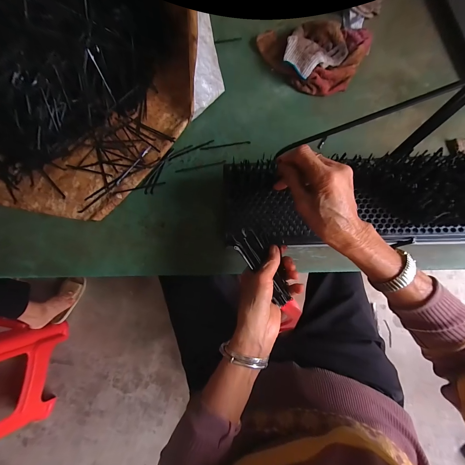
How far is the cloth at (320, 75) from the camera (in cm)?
52.9
